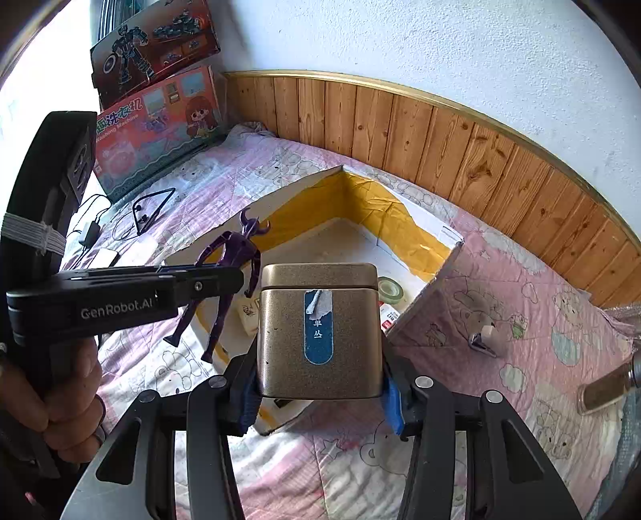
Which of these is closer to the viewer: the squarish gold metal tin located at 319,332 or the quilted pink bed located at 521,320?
The squarish gold metal tin sits closer.
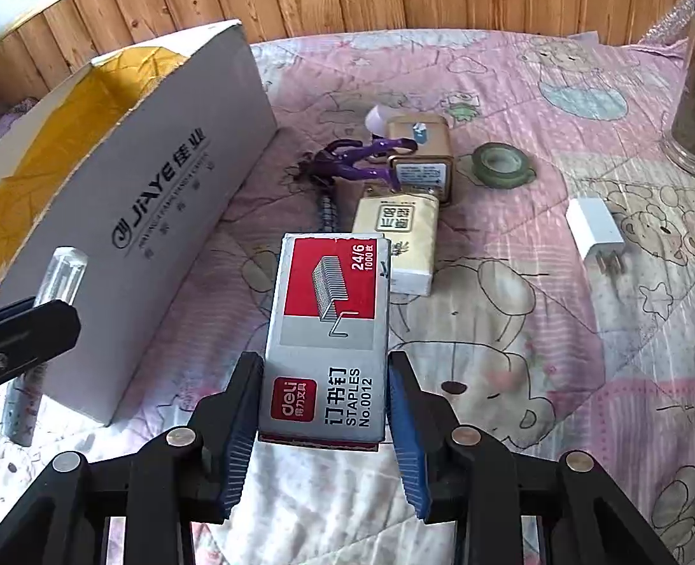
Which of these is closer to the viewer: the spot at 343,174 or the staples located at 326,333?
The staples located at 326,333 sits closer.
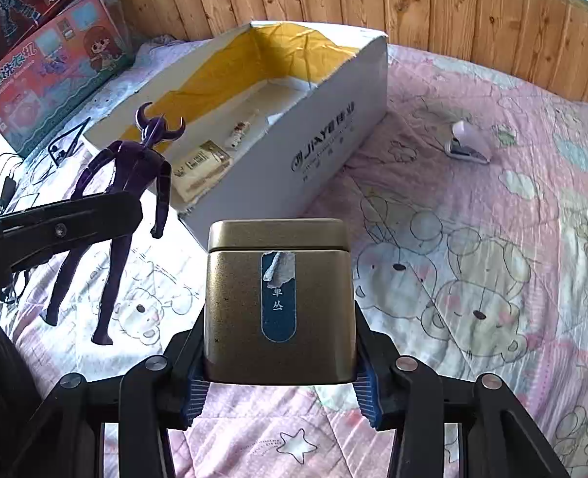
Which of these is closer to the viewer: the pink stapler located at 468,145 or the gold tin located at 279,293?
The gold tin sits closer.
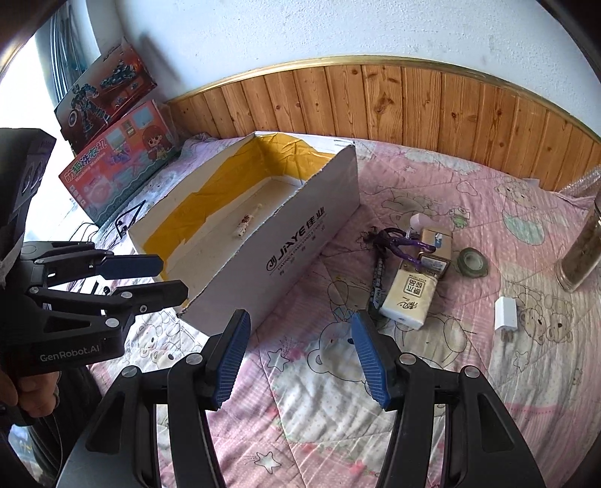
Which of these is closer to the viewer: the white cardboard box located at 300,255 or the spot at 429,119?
The white cardboard box located at 300,255 sits closer.
